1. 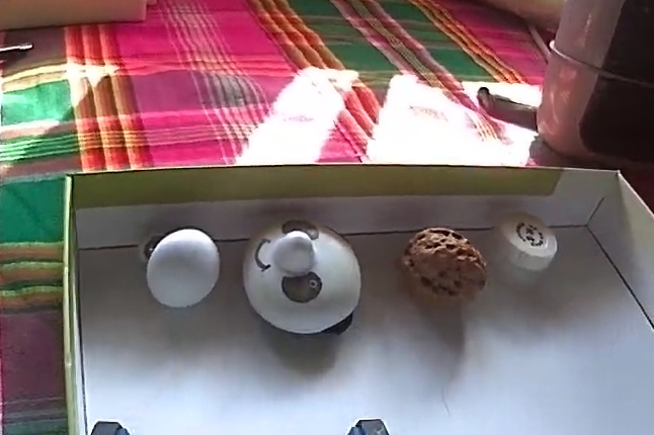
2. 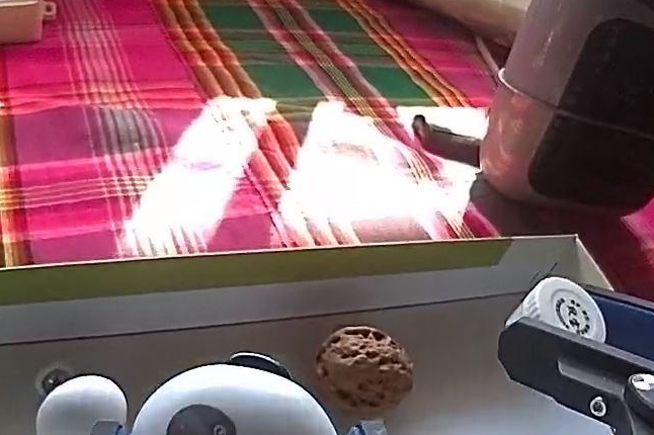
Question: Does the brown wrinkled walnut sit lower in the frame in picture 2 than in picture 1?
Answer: yes

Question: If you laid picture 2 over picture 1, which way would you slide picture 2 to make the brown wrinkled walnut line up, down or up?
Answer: up

